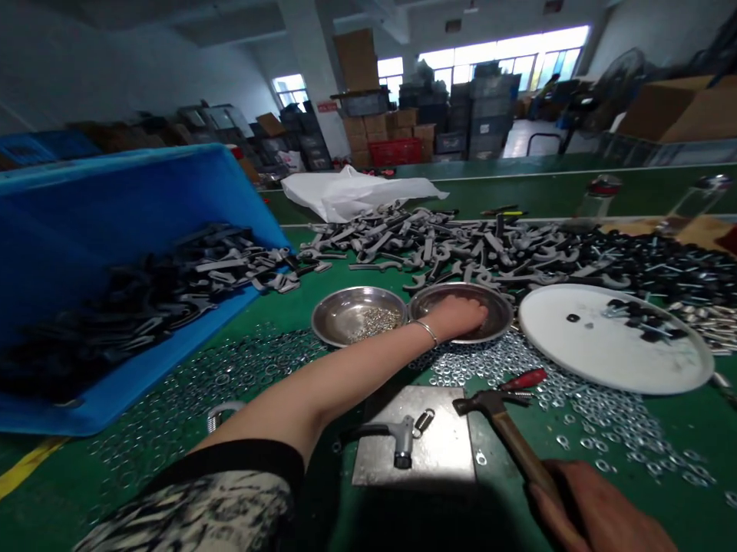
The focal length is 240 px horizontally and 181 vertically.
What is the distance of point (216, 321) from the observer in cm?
59.7

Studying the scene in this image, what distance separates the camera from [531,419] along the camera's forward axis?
0.300 meters

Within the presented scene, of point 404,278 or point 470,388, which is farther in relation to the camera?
point 404,278

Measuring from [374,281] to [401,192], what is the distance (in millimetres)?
579

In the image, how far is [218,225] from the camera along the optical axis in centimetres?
70.6

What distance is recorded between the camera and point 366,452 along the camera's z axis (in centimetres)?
30.5

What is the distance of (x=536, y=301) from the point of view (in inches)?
17.10

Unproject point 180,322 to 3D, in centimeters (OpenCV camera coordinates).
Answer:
(-41.8, 14.2, 58.7)

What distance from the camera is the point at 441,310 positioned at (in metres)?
0.385

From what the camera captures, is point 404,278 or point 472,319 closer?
point 472,319

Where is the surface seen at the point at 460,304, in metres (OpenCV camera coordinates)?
(0.165, 0.069, 0.404)

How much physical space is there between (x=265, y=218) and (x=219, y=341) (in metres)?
0.419

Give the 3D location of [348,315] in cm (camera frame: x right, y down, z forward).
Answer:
(-4.0, 11.4, 51.4)

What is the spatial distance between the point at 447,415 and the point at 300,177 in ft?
4.191

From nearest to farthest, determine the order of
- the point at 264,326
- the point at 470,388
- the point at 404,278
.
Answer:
the point at 470,388 → the point at 264,326 → the point at 404,278

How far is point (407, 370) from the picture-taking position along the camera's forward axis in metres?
0.399

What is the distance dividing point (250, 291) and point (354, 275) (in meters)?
0.279

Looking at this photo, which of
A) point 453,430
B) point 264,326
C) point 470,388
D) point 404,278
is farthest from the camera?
point 404,278

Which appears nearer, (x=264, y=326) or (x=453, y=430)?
(x=453, y=430)

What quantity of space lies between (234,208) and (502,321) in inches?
28.07

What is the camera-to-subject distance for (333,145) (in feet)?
13.713

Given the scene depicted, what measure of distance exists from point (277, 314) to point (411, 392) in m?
0.385

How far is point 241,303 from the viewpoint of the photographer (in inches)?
25.42
